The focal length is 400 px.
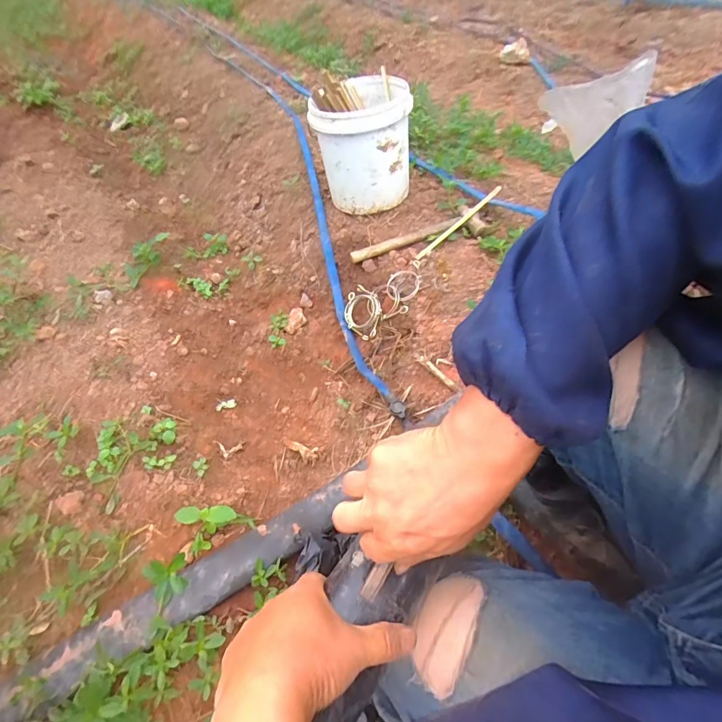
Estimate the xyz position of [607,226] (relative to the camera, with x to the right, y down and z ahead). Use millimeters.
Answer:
(142, -77, 232)

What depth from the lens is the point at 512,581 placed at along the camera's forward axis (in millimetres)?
391

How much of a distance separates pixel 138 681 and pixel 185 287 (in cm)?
86.6

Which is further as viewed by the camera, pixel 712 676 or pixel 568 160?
pixel 568 160

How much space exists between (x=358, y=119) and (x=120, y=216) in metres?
0.854

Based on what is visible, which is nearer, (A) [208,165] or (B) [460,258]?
(B) [460,258]

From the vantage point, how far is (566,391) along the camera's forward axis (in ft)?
0.810

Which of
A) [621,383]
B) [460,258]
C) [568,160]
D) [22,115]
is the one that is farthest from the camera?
[22,115]

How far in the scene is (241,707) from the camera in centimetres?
21.7

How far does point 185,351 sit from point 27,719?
0.626 meters

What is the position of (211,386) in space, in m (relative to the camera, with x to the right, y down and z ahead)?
(-0.323, 0.055, 0.873)

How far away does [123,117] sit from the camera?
1.914 metres

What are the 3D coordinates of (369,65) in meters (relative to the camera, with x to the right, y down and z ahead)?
(0.047, -1.673, 2.285)

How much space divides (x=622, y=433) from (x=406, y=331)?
2.034 ft

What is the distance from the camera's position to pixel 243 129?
5.133 ft

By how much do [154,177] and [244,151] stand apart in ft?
1.272

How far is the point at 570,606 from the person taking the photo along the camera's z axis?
1.222 feet

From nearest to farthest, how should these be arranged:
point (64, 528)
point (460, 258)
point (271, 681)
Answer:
point (271, 681) → point (64, 528) → point (460, 258)

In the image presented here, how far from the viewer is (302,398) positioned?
0.904 metres

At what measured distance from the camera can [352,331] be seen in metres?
0.956

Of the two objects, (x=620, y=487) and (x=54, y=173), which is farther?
(x=54, y=173)

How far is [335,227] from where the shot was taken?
113.7 centimetres

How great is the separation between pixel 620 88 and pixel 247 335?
0.923 m
